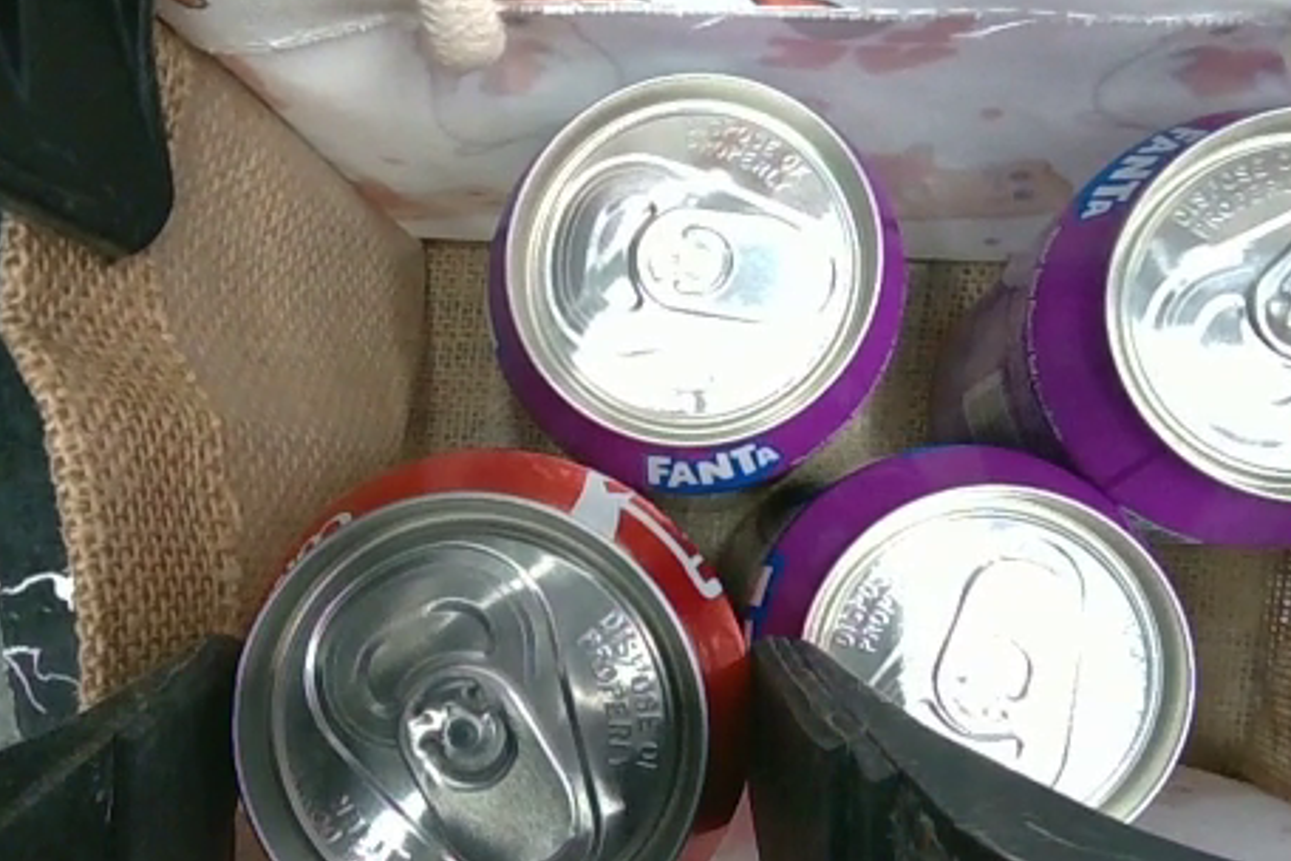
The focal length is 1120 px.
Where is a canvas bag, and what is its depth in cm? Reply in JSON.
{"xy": [233, 372], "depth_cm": 17.7}
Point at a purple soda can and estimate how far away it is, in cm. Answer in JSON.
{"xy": [697, 278], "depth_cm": 15.8}
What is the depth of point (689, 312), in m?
0.158
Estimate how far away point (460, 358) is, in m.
0.278
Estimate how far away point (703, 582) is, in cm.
12.8
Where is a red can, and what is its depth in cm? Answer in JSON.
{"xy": [491, 689], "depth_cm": 12.2}
